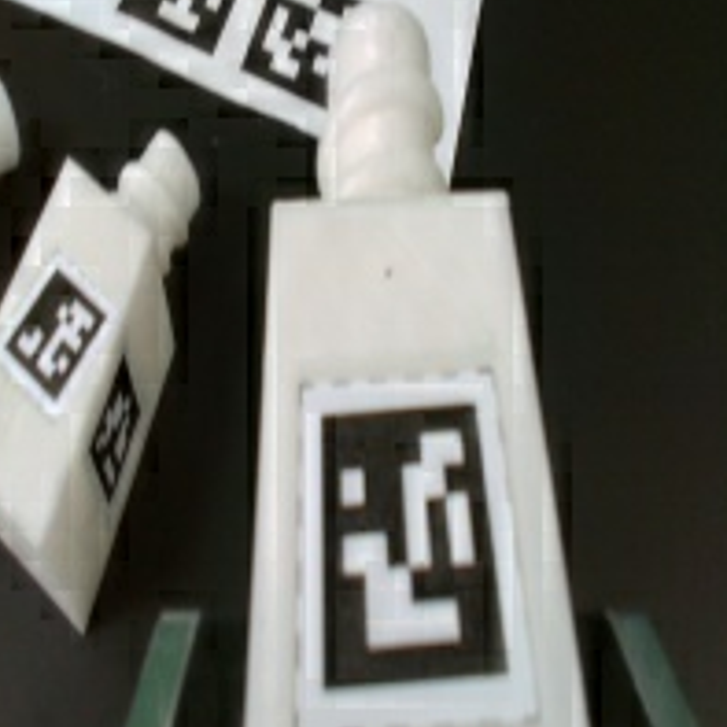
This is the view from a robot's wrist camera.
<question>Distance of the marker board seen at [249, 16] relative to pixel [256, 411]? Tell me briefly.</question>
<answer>Around 12.1 centimetres, point to point.</answer>
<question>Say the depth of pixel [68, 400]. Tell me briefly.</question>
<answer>The camera is 16.2 centimetres from pixel [68, 400].</answer>
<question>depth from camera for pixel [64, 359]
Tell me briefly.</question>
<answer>Roughly 16.5 centimetres from the viewpoint.</answer>
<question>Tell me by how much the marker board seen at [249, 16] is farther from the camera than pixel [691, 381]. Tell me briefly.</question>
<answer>Close to 5.1 centimetres.</answer>
